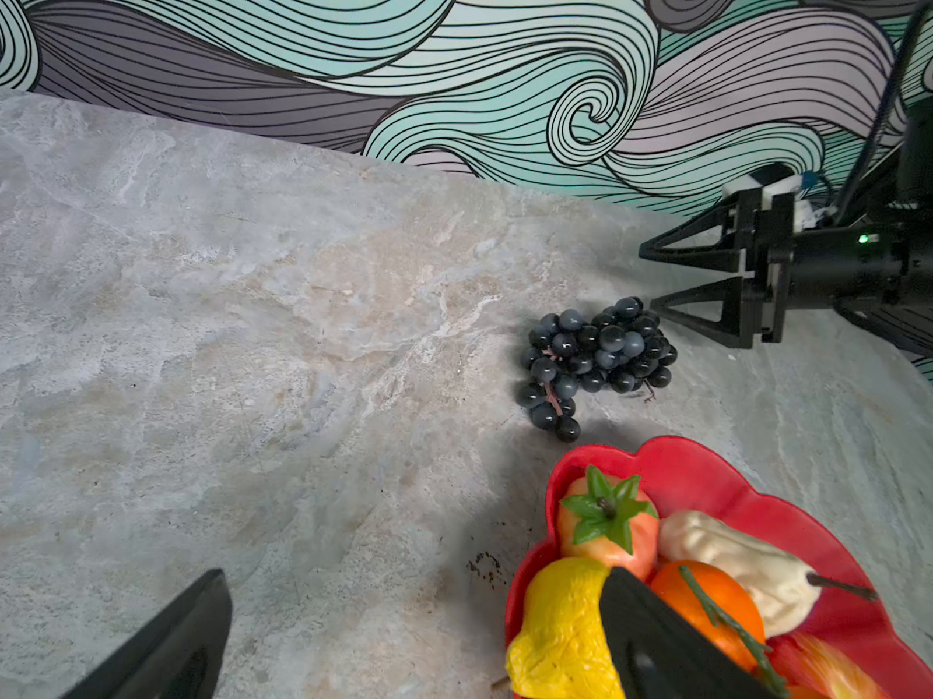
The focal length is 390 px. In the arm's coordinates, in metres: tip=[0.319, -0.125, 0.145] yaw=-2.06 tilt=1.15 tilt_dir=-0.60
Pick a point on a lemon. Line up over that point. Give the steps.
Lemon: at (557, 659)
Where the gripper would land: (349, 637)
Offset right in the image ≈ 0.077 m
Offset up in the image ≈ -0.011 m
Image right, in the arm's axes = (cos(yaw), sin(yaw)) = (cos(-2.06), sin(-2.06)) = (-0.470, -0.883)
Image up, in the arm's axes = (-sin(yaw), cos(yaw)) = (0.883, -0.470)
Move = offset right × image right + offset up × image up = 0.077 × (-0.470, -0.883) + (-0.011) × (0.883, -0.470) = (-0.046, -0.063) m
New position = tip + move = (0.319, -0.125) + (-0.046, -0.063) = (0.273, -0.188) m
Length of the move = √((-0.046)² + (-0.063)²) = 0.078 m
Lined up before moving (within 0.02 m)? 0.078 ≥ 0.02, so no
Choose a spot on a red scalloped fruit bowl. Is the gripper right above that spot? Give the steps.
Red scalloped fruit bowl: at (689, 479)
Where the gripper would land: (349, 637)
Offset right in the image ≈ 0.218 m
Offset up in the image ≈ 0.084 m
Image right, in the arm's axes = (cos(yaw), sin(yaw)) = (cos(-2.06), sin(-2.06)) = (-0.470, -0.883)
Image up, in the arm's axes = (-sin(yaw), cos(yaw)) = (0.883, -0.470)
Move = offset right × image right + offset up × image up = 0.218 × (-0.470, -0.883) + 0.084 × (0.883, -0.470) = (-0.028, -0.232) m
New position = tip + move = (0.319, -0.125) + (-0.028, -0.232) = (0.291, -0.357) m
Length of the move = √((-0.028)² + (-0.232)²) = 0.234 m
Lined up (within 0.02 m)? 0.234 ≥ 0.02, so no
